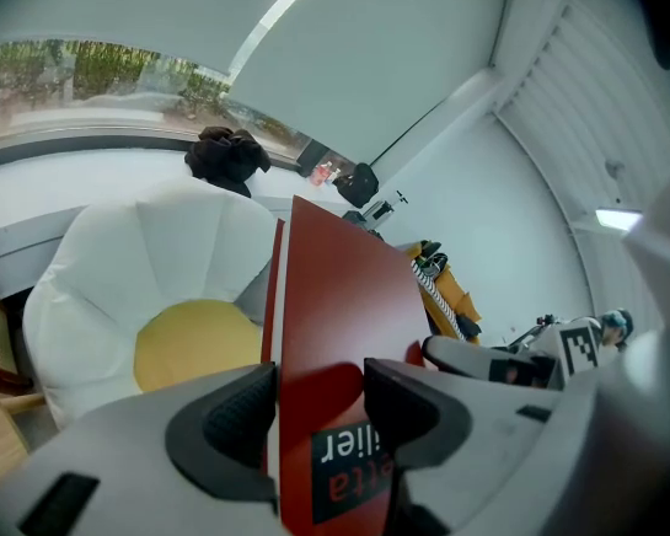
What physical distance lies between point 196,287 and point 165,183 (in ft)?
1.08

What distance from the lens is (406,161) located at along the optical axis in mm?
1752

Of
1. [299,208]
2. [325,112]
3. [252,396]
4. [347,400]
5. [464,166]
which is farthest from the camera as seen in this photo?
[464,166]

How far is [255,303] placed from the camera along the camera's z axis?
60.7 centimetres

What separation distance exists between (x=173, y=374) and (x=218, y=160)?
2.336 ft

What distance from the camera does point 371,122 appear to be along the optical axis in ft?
3.77

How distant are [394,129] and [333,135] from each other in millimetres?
796

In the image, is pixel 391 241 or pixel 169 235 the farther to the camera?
pixel 391 241

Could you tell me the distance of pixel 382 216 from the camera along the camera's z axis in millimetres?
2521

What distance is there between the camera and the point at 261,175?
0.87 meters

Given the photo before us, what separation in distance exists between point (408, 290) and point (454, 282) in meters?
2.97

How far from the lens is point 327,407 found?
98 mm

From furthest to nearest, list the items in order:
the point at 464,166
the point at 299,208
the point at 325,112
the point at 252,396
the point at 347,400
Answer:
the point at 464,166, the point at 325,112, the point at 299,208, the point at 347,400, the point at 252,396

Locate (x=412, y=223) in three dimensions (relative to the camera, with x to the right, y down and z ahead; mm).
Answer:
(1189, -683, 2720)

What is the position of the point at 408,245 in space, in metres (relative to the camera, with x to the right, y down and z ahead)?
(1.165, -0.357, 2.843)

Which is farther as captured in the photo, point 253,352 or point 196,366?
point 253,352

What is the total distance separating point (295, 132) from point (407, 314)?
1.30 m

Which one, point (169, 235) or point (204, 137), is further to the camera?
point (204, 137)

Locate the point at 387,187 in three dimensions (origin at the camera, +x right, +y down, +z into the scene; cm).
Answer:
(64.6, -96.6, 211.2)

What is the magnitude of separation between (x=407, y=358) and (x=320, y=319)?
0.281 ft

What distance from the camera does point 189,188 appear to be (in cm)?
40.2

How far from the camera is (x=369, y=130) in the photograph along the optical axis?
1242mm

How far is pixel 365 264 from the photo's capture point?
0.508ft
